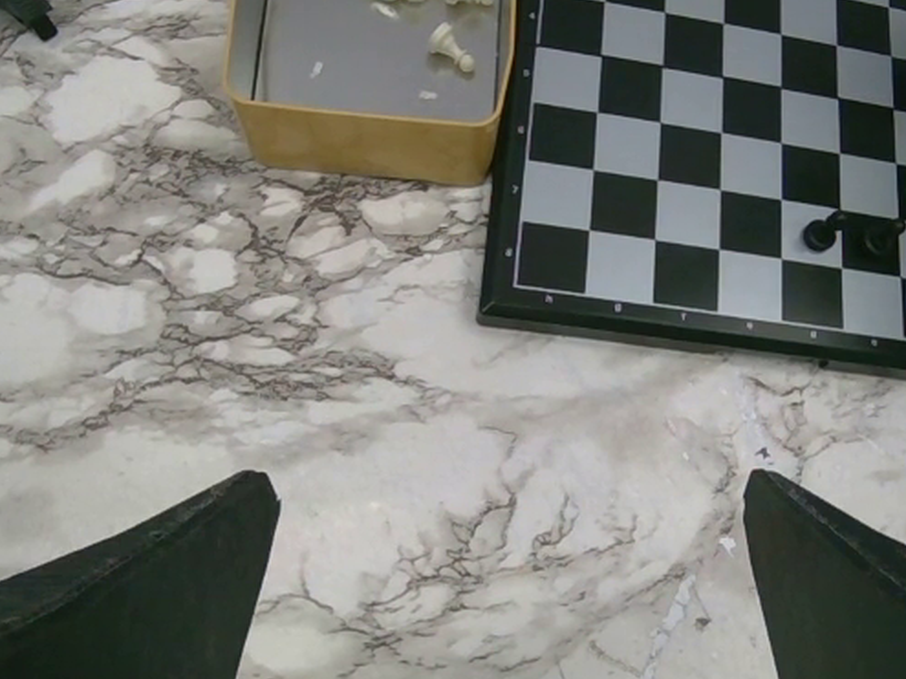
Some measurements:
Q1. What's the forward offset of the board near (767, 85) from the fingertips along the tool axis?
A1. The along-axis distance from the fingertips to the board near (767, 85) works out to 29.7 centimetres.

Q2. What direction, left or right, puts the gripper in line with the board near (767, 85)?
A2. The board near (767, 85) is positioned to the gripper's right.

